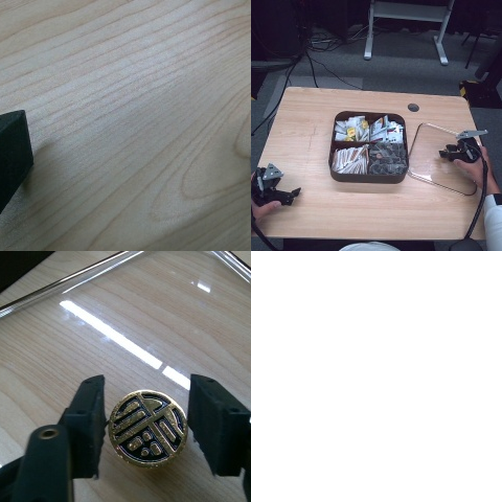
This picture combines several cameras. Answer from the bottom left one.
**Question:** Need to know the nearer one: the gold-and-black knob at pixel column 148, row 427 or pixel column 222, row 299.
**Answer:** That would be the gold-and-black knob at pixel column 148, row 427.

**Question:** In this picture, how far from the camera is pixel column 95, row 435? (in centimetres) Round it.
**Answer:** I'd say 7 centimetres.

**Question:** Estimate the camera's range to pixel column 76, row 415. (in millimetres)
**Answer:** Close to 70 millimetres.

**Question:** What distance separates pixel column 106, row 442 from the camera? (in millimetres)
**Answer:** Pixel column 106, row 442 sits about 106 millimetres away.

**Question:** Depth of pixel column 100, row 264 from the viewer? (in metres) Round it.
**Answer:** 0.18 metres from the camera.

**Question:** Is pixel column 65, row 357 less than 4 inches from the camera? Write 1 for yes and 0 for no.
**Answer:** 0

